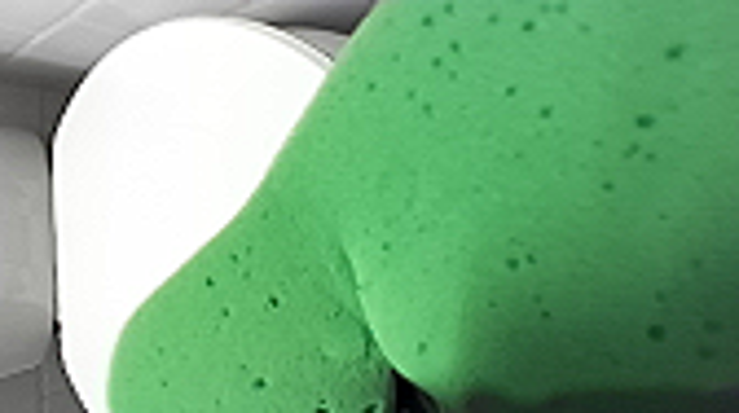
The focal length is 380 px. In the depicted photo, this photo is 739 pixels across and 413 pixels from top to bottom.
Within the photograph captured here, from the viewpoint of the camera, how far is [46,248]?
0.514 m

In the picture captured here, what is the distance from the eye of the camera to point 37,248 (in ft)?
1.662

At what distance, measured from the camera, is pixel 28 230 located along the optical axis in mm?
500

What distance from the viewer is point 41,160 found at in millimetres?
521

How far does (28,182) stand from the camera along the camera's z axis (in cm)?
50.3

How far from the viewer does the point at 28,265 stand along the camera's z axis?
0.501m

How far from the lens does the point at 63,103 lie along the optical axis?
0.681 m

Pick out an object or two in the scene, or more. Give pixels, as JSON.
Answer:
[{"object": "bright green sponge", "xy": [494, 221]}, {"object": "white lid", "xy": [164, 186]}]
